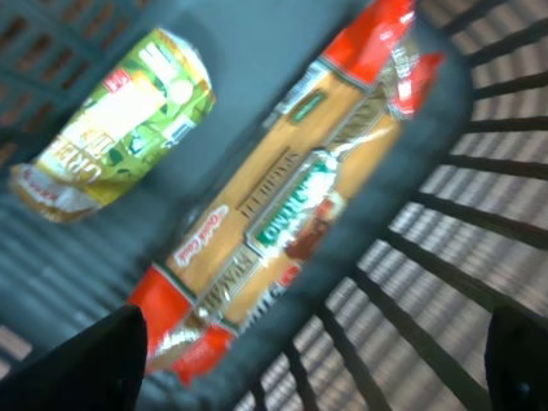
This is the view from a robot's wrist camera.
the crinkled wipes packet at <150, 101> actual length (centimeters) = 14
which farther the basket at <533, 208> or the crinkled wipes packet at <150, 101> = crinkled wipes packet
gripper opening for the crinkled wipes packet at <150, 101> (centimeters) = 6
